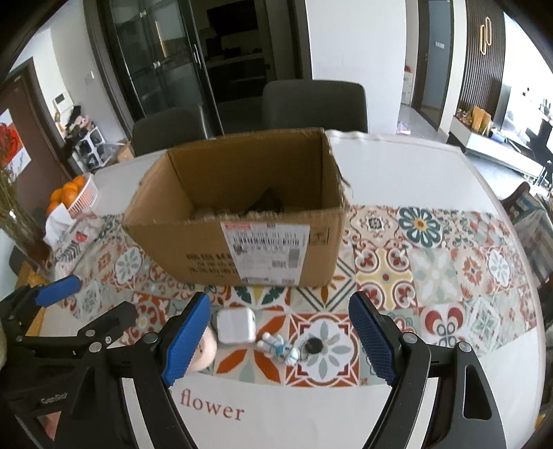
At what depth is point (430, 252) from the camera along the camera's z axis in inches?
11.36

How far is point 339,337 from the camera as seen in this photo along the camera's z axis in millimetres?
239

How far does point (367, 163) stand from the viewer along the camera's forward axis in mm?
438

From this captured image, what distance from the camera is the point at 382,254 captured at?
0.985 feet

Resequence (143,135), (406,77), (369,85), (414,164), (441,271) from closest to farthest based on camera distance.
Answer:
1. (441,271)
2. (414,164)
3. (143,135)
4. (369,85)
5. (406,77)

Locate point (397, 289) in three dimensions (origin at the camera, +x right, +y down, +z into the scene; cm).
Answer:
(16.9, 7.4, 26.4)

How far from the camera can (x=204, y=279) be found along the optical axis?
28.2 centimetres

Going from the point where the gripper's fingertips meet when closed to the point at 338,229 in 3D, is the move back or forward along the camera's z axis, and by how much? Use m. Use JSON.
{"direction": "forward", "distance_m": 0.047}

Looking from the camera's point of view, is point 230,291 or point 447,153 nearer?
point 230,291

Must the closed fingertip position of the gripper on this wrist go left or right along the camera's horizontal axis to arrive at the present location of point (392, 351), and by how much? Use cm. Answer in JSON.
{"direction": "right", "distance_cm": 4.2}

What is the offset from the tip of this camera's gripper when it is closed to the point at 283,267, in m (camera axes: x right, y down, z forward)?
(0.003, -0.004, 0.105)

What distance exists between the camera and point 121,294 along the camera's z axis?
1.004 ft

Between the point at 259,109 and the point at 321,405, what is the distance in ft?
10.02

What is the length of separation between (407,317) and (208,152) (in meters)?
0.36

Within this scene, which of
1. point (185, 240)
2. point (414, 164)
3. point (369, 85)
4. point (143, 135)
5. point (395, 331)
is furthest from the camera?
point (369, 85)

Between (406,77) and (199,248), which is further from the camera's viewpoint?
(406,77)

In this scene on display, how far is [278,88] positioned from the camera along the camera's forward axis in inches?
24.12

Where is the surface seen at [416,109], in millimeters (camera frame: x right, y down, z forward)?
(2227, -2082, 2451)

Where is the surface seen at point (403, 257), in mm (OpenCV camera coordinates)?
(194, 30, 292)

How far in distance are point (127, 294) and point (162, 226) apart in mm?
239

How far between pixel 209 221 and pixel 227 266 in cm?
8.3

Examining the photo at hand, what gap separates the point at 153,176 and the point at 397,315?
38.2 centimetres

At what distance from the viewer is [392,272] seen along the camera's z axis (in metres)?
0.28

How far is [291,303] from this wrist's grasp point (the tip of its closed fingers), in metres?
0.16

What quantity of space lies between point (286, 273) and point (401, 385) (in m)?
0.20

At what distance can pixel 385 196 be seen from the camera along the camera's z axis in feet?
1.22

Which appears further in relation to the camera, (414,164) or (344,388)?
(414,164)
